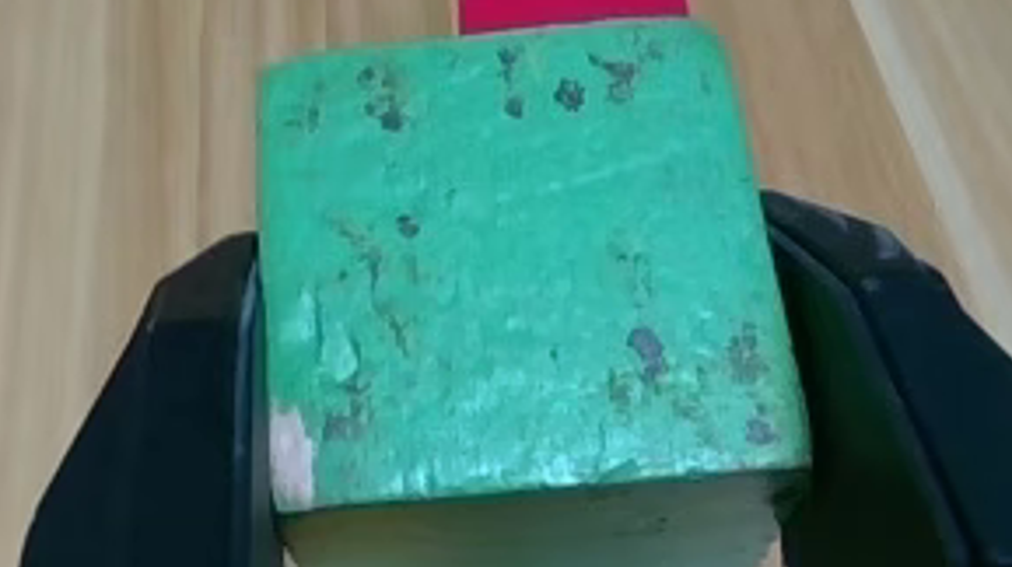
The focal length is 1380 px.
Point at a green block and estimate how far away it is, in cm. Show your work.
Location: (530, 376)
Endpoints: (269, 345), (774, 293)
Size in the image = √((774 - 269)² + (345 - 293)²) = 508 px
Physical size ≈ 3.8 cm
Distance = focal length · physical size / size in the image = 1380 · 3.8 / 508 = 10.3 cm
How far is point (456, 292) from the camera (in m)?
0.106
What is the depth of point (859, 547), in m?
0.094
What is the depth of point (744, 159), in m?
0.109
